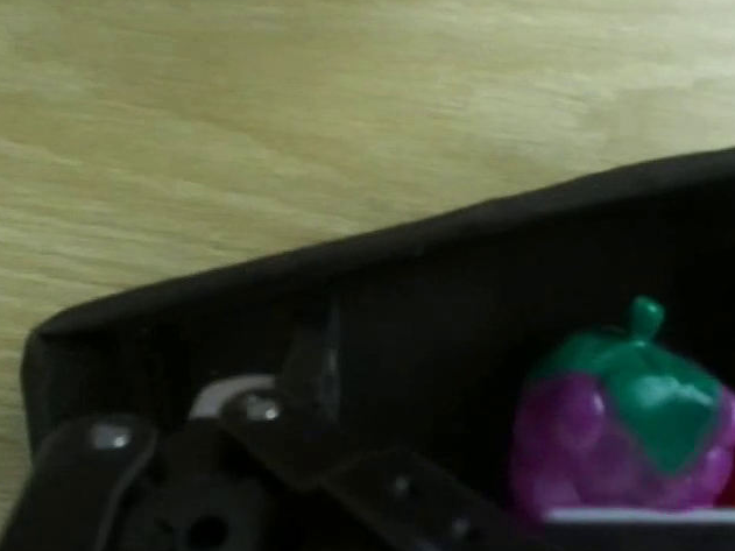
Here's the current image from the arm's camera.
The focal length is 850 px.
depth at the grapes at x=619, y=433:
16.8 cm
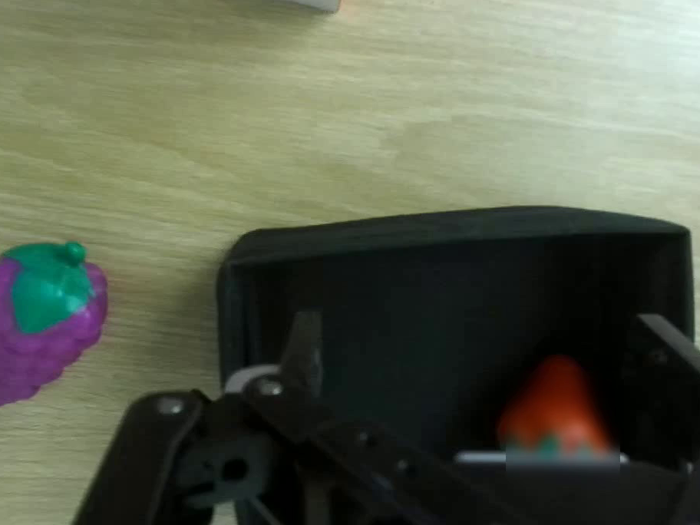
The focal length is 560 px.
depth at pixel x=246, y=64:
23.4 cm
